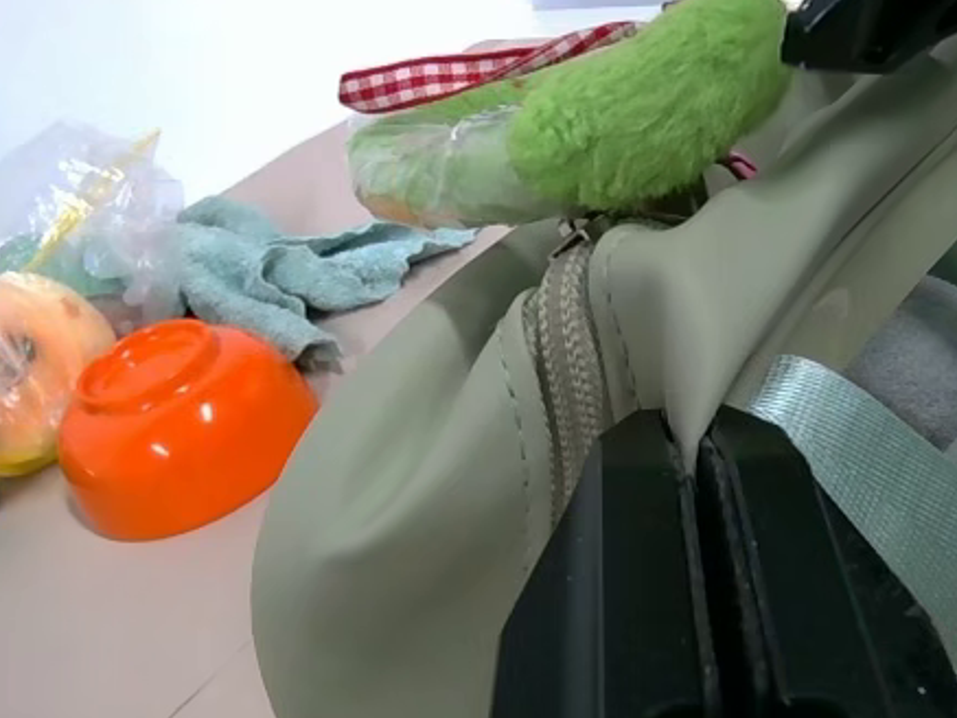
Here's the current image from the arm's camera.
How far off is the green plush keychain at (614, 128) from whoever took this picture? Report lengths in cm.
11.4
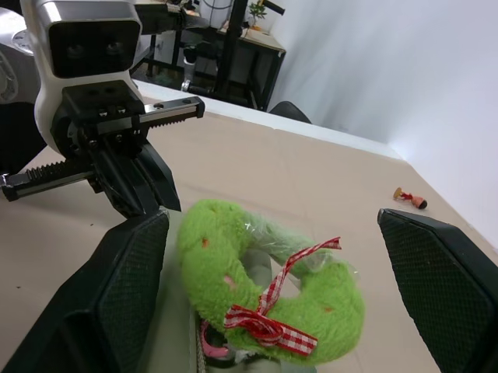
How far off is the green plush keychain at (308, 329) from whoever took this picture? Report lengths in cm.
10.4
